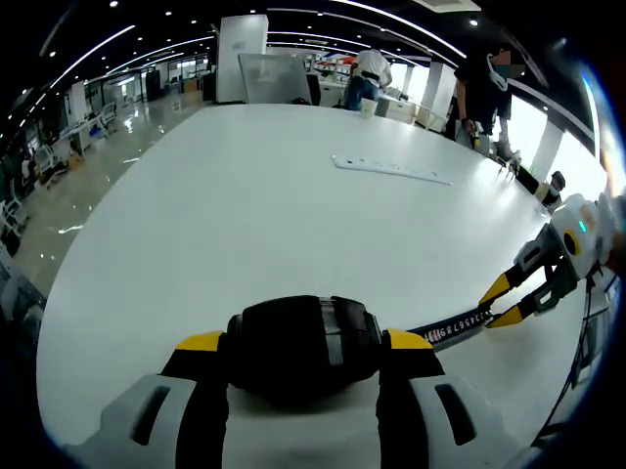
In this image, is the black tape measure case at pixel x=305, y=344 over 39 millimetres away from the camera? Yes.
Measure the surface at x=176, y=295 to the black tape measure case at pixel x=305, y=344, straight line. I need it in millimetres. 150 millimetres.
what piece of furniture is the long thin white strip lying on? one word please table
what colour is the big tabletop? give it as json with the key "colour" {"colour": "white"}
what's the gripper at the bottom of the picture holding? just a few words a black tape measure
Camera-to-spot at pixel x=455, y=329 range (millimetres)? 149 millimetres.
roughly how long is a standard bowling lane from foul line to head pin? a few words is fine about 18 metres (60 feet)
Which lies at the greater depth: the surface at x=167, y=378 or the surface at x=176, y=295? The surface at x=176, y=295.
